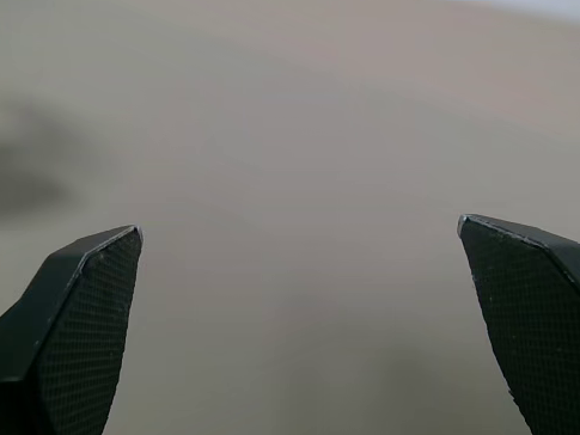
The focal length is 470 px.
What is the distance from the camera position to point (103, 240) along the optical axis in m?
0.08

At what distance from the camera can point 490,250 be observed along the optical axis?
0.304 ft

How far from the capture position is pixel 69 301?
65mm

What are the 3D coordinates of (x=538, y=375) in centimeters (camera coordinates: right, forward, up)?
(3.9, 7.7, -2.5)

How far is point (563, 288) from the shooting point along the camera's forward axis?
0.233 ft

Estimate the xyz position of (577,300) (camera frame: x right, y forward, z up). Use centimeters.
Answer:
(4.0, 6.8, -1.2)

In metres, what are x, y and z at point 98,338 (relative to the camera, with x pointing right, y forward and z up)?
(-0.031, 0.074, -0.020)

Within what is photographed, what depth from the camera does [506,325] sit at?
0.285 ft

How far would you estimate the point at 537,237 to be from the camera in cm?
8.1

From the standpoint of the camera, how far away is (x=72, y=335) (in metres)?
0.07

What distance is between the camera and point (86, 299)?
0.07 meters

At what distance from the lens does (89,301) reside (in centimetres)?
7.1
